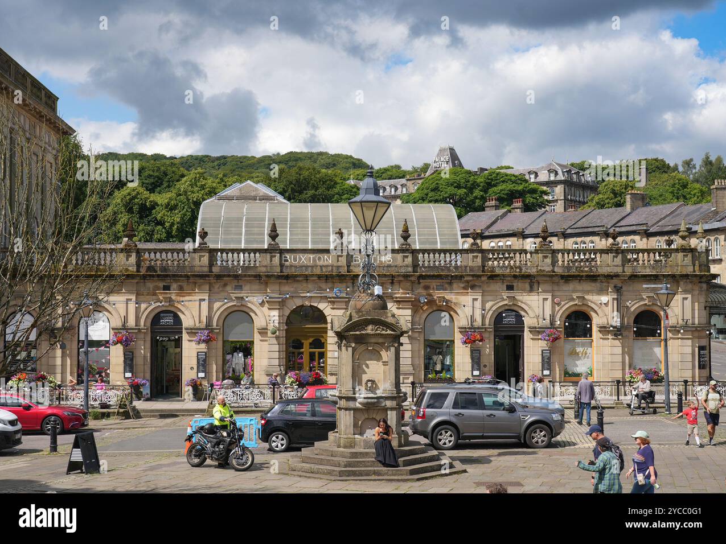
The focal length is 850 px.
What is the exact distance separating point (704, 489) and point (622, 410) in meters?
15.6

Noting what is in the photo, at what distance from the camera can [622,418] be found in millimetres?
29496

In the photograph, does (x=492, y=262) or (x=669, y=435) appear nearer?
(x=669, y=435)

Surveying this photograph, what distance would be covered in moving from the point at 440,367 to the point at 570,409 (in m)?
6.46

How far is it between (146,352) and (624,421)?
64.0ft

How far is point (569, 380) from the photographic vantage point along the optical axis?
1450 inches

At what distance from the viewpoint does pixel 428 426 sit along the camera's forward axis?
75.4 ft

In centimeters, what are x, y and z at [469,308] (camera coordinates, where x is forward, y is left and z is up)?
(3686, -460, -156)

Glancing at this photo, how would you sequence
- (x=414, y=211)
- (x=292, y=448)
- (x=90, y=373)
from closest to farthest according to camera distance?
1. (x=292, y=448)
2. (x=90, y=373)
3. (x=414, y=211)

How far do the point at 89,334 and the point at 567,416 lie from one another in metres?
19.7

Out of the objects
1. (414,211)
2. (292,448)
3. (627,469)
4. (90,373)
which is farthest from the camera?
(414,211)

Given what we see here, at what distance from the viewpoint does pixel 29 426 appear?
1080 inches

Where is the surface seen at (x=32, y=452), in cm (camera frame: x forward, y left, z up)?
(2383, 925, -506)

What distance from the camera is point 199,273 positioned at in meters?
36.3

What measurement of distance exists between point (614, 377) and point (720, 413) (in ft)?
21.1

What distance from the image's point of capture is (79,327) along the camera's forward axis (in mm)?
33747

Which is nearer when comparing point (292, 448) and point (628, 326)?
point (292, 448)

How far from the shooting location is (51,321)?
65.1ft

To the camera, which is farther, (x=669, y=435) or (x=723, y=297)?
(x=723, y=297)

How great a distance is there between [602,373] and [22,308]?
86.8ft

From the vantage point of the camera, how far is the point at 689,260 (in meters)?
37.1

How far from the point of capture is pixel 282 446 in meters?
22.8

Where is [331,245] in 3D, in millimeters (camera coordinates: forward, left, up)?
(39433, 1476, 1226)
